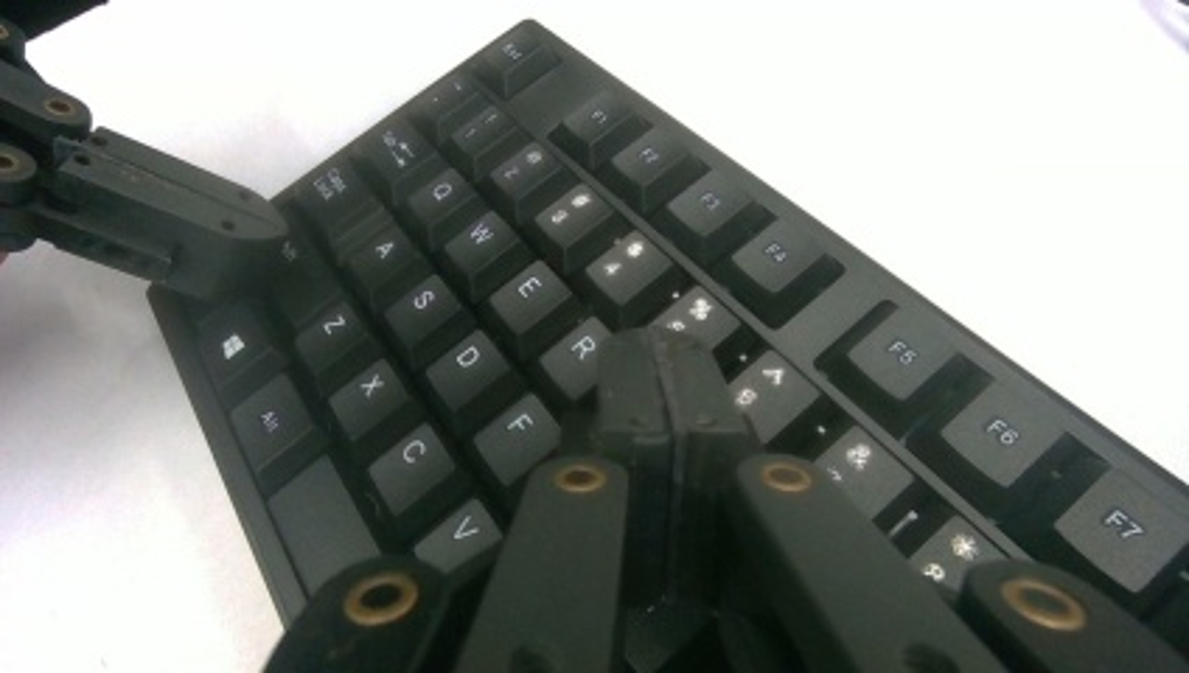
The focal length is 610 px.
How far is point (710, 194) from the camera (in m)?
0.128
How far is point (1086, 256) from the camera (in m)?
0.131
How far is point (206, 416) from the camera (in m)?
0.134
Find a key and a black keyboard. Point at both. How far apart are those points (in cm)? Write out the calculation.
Key: pixel (281, 441), depth ≈ 12.3 cm
Black keyboard: pixel (525, 222), depth ≈ 13.7 cm
Gap in the image plane ≈ 6.7 cm
Depth gap = 13.7 − 12.3 = 1.4 cm
Straight-line distance = √(gap in the image plane² + depth gap²) = √(6.7² + 1.4²) = 6.8 cm
